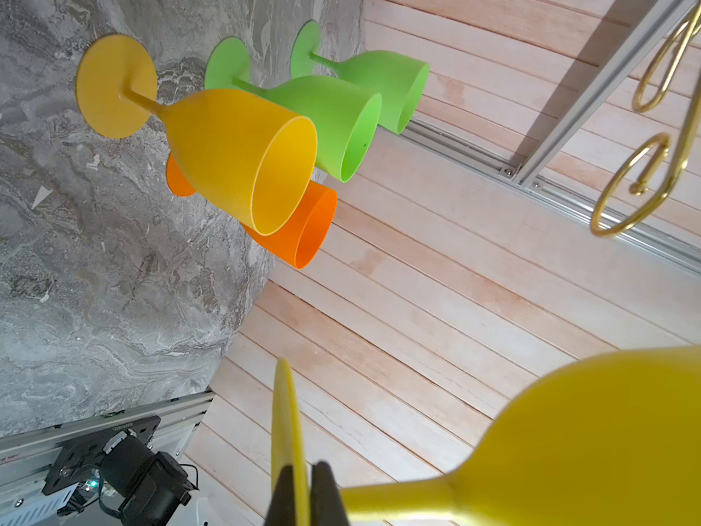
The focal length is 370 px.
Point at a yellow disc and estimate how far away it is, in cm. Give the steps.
Location: (116, 65)
Opposite edges: (76, 86), (157, 86)
Size in the image = 157 - 76 = 81 px
True size ≈ 6.6 cm
Depth = focal length × true size / size in the image = 370 × 6.6 / 81 = 30.1 cm
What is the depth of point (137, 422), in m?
0.566
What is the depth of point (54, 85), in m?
0.252
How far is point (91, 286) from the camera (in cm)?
36.6
